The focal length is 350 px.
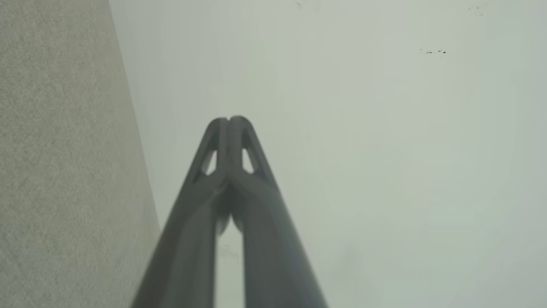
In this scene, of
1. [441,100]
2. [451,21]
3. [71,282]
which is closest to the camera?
[71,282]

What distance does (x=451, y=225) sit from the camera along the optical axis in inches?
30.44

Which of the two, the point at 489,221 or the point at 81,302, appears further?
the point at 489,221

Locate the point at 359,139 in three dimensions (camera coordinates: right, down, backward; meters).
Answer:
(0.155, -0.029, -0.662)

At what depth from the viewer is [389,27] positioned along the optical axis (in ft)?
1.788

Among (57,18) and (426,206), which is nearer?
(57,18)

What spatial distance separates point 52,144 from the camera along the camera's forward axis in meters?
0.227

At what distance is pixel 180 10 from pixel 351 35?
0.276 metres

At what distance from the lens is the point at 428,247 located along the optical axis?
0.812m

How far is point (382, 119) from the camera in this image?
637 mm

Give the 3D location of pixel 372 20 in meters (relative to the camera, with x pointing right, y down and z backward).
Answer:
(0.155, -0.208, -0.539)

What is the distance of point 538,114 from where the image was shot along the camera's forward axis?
24.87 inches

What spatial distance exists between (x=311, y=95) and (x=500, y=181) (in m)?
0.406

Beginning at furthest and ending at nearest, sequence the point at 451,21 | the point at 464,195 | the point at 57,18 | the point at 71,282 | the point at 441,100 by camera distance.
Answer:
the point at 464,195, the point at 441,100, the point at 451,21, the point at 71,282, the point at 57,18

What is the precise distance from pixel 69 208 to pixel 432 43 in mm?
554

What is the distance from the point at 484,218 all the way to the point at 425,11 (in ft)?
1.484

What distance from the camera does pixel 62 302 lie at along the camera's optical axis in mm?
256

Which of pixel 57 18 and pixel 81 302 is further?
pixel 81 302

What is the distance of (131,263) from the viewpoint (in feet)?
1.305

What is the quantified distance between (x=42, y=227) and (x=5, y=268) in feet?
0.118

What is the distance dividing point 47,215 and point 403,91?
55.1cm

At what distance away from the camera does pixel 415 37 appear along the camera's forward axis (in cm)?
55.5

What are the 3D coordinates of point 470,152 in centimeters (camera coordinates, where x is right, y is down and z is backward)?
(36.0, -0.4, -67.3)
